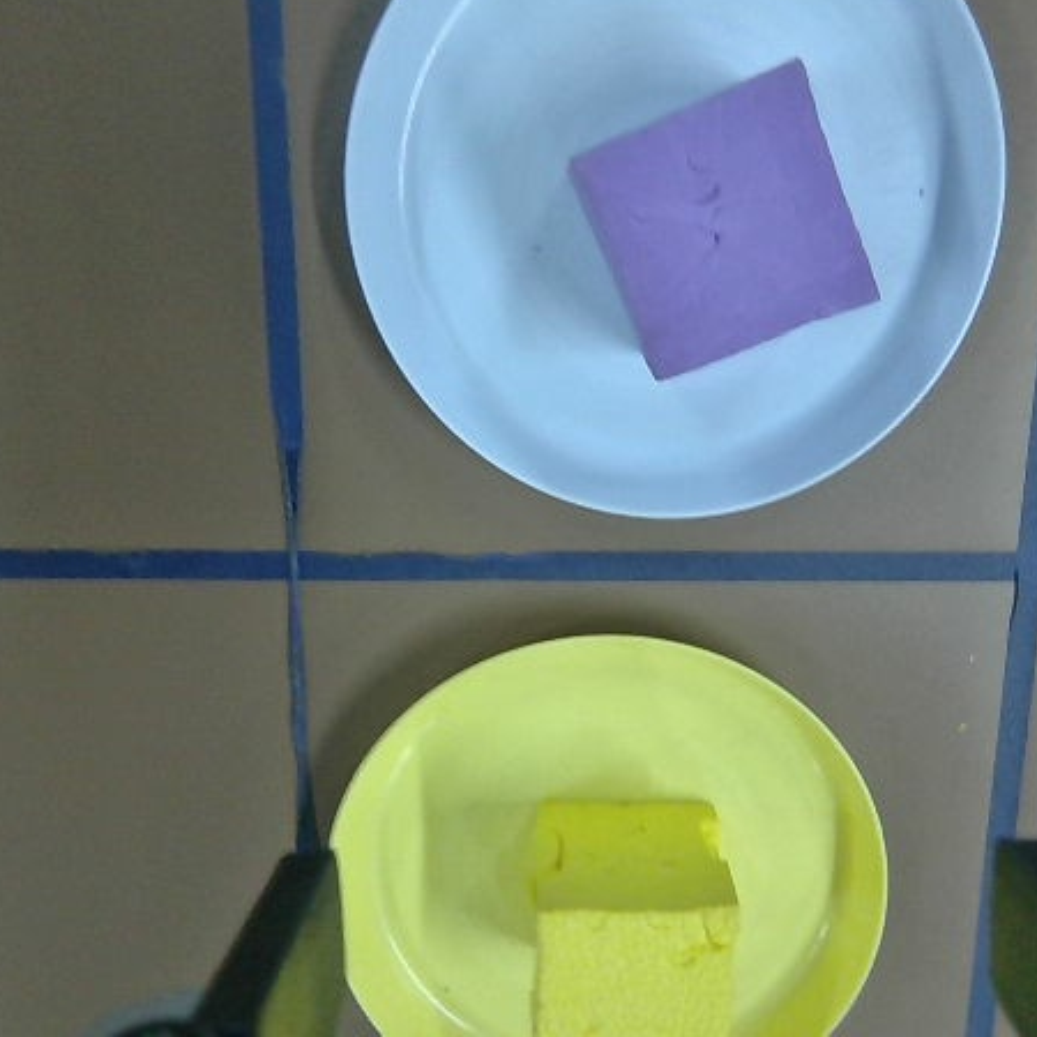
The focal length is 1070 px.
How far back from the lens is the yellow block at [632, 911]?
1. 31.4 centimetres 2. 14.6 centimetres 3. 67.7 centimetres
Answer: 1
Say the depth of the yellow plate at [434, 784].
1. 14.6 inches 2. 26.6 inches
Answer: 1
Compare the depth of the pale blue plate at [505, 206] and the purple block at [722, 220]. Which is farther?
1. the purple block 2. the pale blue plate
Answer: 2
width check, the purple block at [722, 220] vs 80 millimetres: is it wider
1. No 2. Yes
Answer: 1
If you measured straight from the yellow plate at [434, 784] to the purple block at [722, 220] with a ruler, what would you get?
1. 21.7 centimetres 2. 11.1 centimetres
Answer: 1
